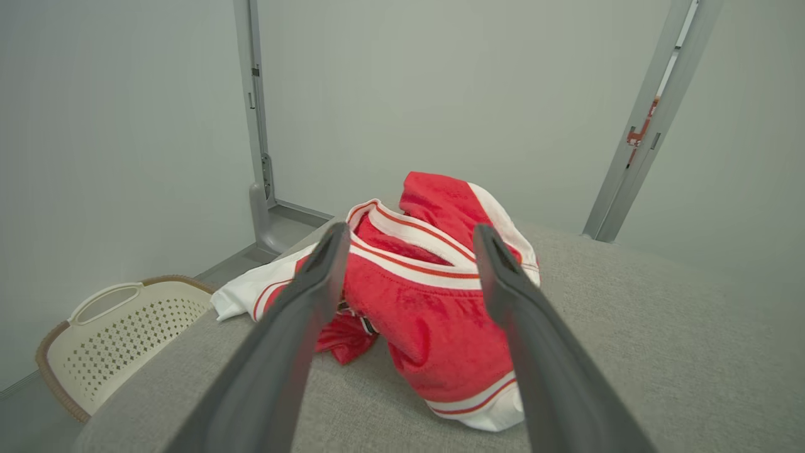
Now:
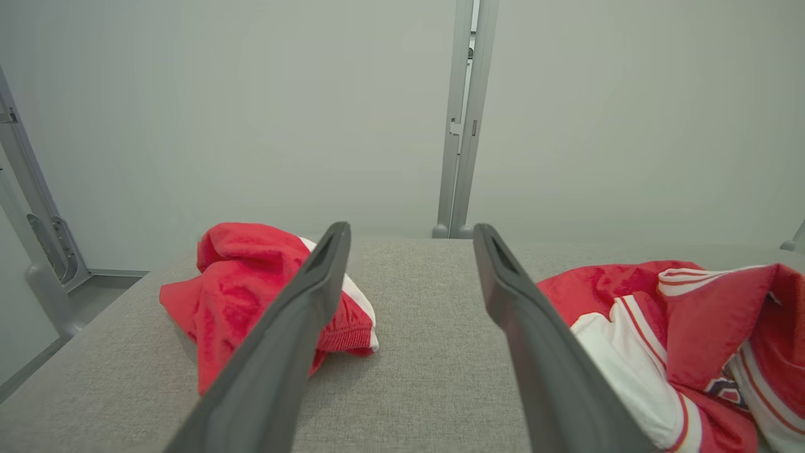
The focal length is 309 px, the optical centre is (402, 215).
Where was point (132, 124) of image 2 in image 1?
[339, 92]
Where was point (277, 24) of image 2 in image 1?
[480, 19]
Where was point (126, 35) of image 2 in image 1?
[354, 19]
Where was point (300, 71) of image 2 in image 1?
[489, 63]
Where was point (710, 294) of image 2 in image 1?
out of view
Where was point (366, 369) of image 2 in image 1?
hidden
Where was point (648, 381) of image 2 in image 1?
out of view
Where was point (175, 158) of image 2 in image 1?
[362, 125]
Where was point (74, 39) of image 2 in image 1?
[315, 18]
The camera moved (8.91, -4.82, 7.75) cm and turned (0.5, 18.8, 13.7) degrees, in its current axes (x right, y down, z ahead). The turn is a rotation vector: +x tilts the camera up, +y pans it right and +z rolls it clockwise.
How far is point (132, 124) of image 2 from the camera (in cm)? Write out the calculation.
Same point in image 1: (339, 92)
Lens distortion: too large to triangulate
Estimated depth ≈ 66.6 cm
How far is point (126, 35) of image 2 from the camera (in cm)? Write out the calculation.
Same point in image 1: (354, 19)
Lens distortion: too large to triangulate
Estimated depth ≈ 59.1 cm
